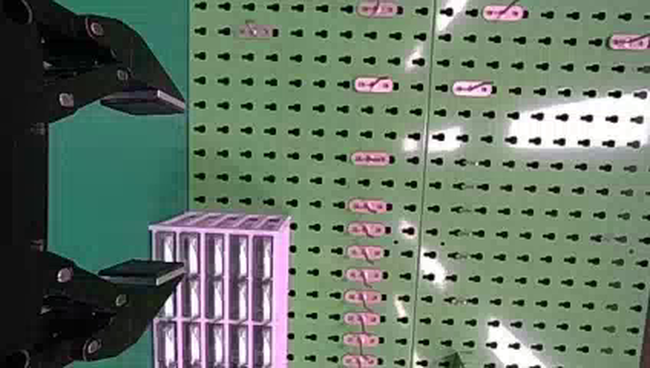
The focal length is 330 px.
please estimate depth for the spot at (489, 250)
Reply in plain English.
Somewhere near 0.701 m.
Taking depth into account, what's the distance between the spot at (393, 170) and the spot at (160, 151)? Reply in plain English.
roughly 0.482 m
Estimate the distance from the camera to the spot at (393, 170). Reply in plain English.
It's about 0.690 m away.
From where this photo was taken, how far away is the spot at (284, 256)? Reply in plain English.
Looks like 0.661 m.
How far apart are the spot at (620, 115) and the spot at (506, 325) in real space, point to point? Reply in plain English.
0.494 m or so.
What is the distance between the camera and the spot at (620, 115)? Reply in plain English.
Estimated at 0.666 m.
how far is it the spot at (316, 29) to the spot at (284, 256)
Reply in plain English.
Looks like 0.462 m.
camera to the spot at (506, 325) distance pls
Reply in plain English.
That's 0.716 m.
